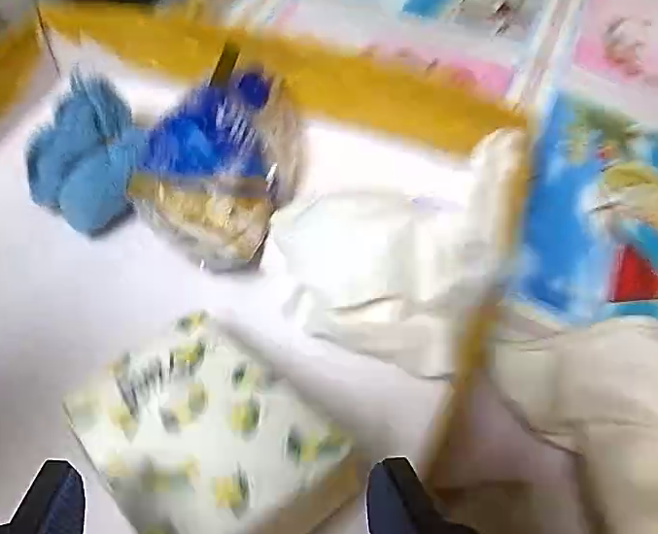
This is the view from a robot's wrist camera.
Distance between the spot at pixel (315, 117) and the spot at pixel (231, 403) please
I need it in inches.

4.9

If you measured from the camera, how much farther would the spot at pixel (441, 249) be than the spot at pixel (282, 410), in inches?

1.2

What's farther from the viewpoint: the spot at pixel (231, 403) or the spot at pixel (34, 350)?

spot at pixel (34, 350)

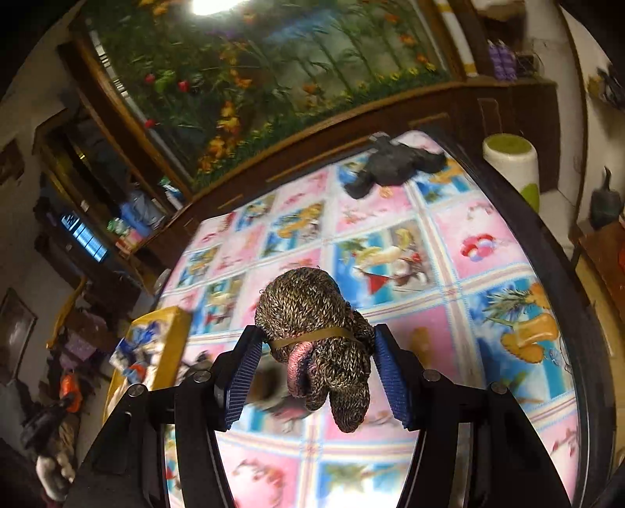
Distance between the spot at pixel (383, 345) and the spot at pixel (229, 219) please
I need it in inches.

26.0

If you measured from the camera, how much farther would the spot at pixel (147, 247) be than the spot at pixel (229, 219), in inches?

37.4

What's farther from the viewpoint: the spot at pixel (383, 345) or the spot at pixel (236, 431)?

spot at pixel (236, 431)

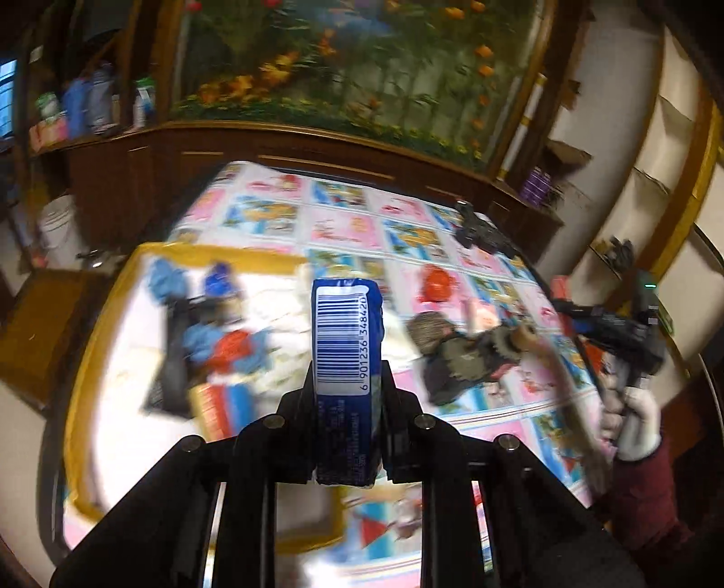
Distance between the spot at pixel (135, 332) and the spot at pixel (498, 124) please
I need it in inches.

68.2

If you measured from the camera, how much farther would the spot at pixel (154, 157) be than the spot at pixel (473, 238), in inches?

18.3

What's farther from the viewpoint: the spot at pixel (295, 358) or the spot at pixel (498, 124)?

spot at pixel (498, 124)

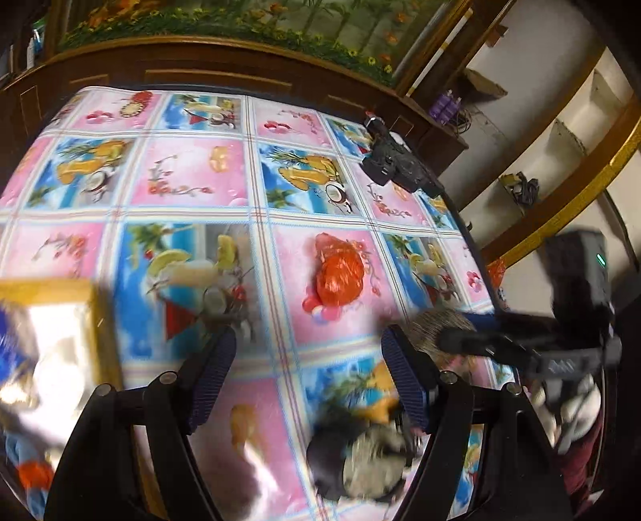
Distance between the spot at pixel (495, 200) and the spot at pixel (441, 215) please
I need it in inches.

40.5

What's farther from the viewpoint: the spot at pixel (406, 459) or the spot at pixel (441, 215)?

spot at pixel (441, 215)

